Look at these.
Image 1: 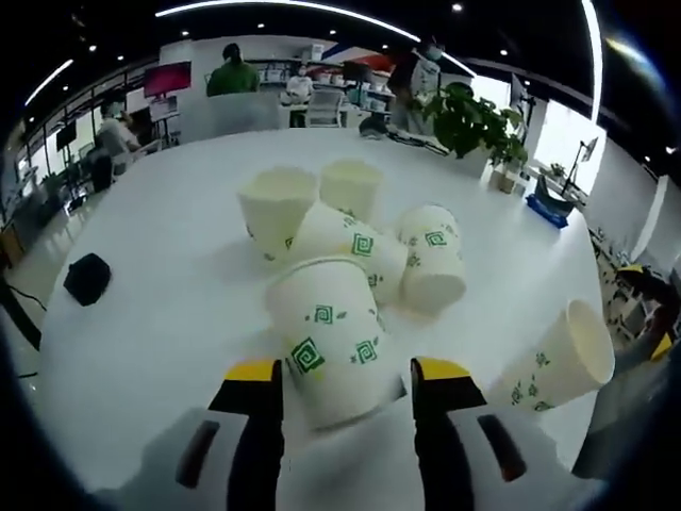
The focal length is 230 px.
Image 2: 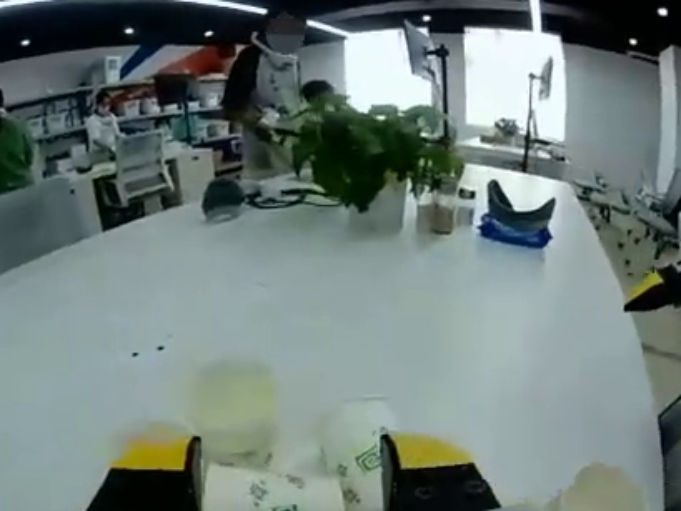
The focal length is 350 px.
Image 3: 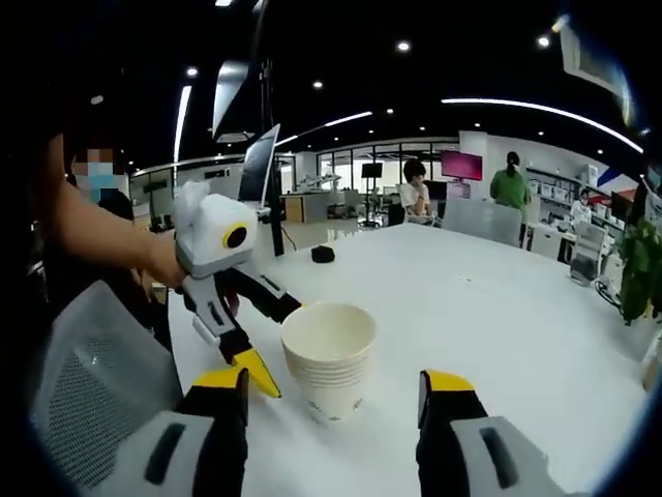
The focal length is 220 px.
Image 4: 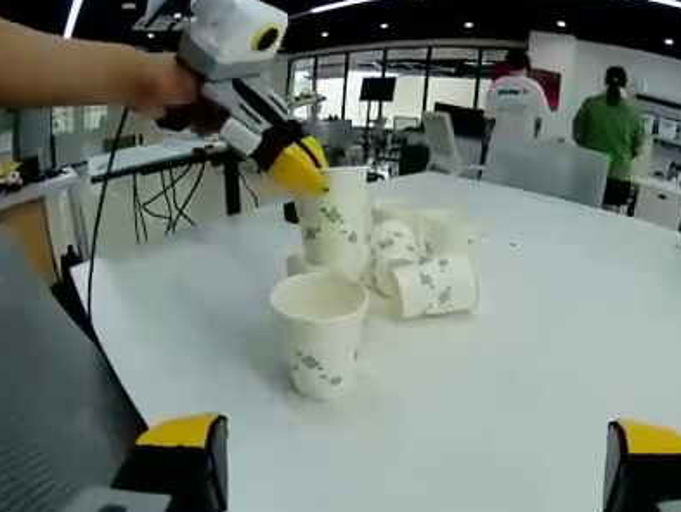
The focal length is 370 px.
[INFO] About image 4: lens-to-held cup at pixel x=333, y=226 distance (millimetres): 311
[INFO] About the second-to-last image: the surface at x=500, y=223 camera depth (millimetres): 818
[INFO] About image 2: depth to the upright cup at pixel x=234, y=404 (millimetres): 220
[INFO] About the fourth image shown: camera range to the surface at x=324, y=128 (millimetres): 5105
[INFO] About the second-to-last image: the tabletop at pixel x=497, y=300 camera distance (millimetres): 378
